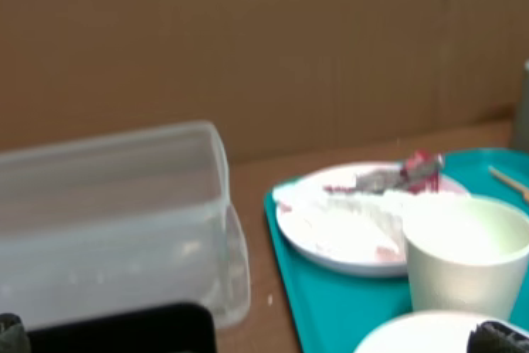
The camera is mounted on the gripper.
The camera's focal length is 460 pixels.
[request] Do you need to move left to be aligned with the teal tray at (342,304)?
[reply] No
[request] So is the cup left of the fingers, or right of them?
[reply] Right
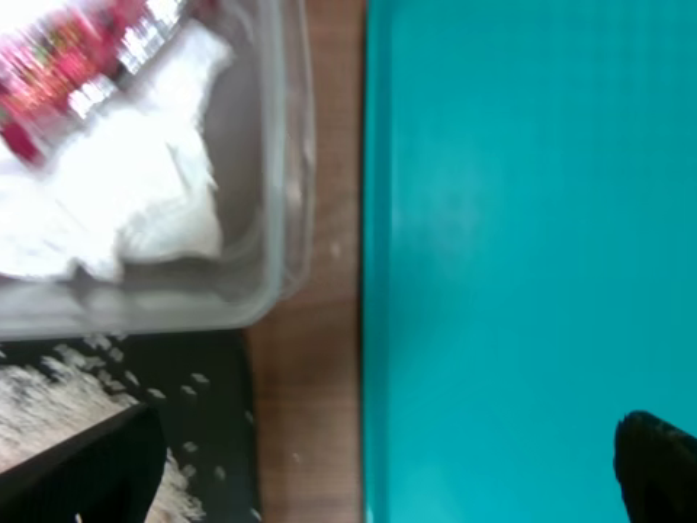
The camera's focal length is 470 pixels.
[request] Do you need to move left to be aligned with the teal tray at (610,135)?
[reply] No
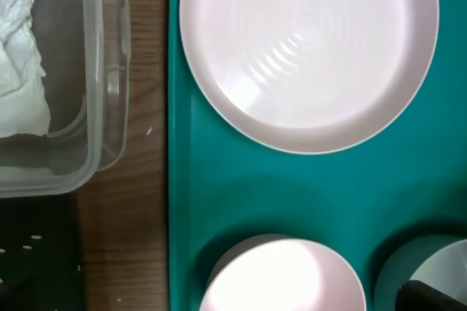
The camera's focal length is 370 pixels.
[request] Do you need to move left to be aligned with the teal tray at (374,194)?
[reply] No
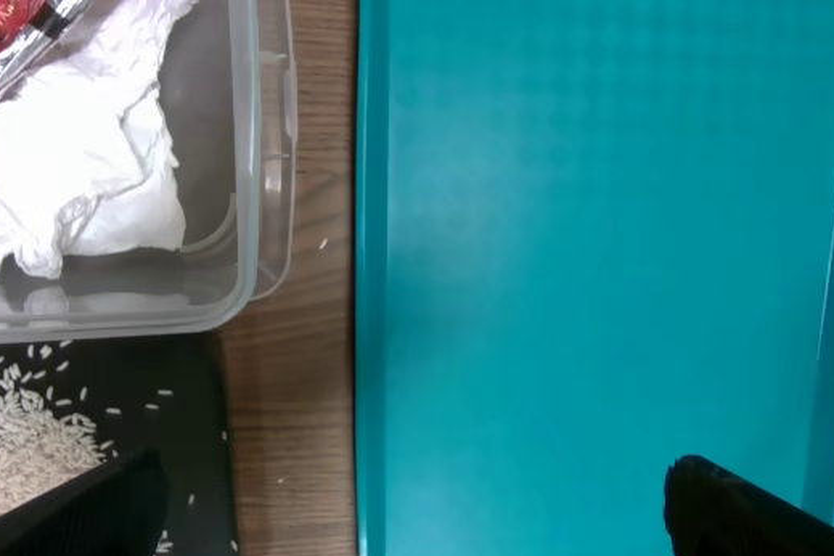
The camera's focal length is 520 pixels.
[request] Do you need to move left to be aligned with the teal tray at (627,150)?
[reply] No
